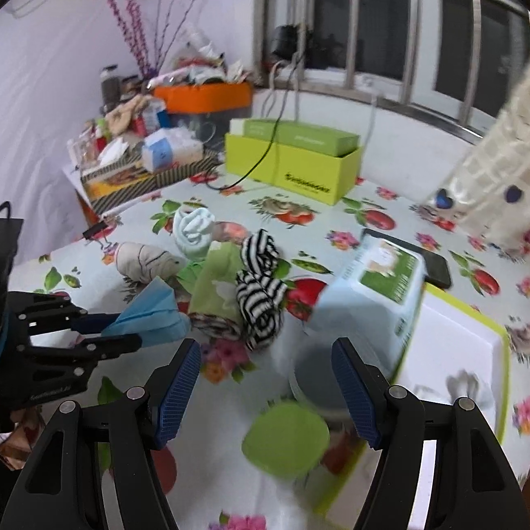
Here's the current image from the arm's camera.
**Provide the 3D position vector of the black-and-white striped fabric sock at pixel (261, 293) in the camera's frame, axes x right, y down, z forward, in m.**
-0.003, 0.014, 0.226

